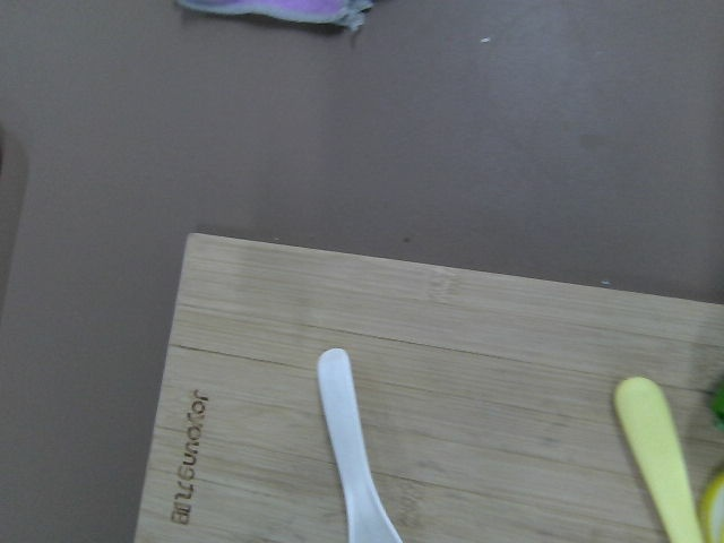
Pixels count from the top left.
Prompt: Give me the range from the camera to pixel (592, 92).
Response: about 11.2 inches

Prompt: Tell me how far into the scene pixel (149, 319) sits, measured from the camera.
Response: about 12.1 inches

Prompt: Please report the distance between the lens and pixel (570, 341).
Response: about 10.1 inches

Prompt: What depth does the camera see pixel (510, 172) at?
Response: about 11.3 inches

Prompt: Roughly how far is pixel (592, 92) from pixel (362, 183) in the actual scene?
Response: about 5.3 inches

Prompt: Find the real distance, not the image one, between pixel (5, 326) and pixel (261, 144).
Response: about 7.7 inches

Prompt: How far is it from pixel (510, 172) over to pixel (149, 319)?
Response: about 8.8 inches

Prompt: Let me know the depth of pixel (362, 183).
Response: about 11.8 inches

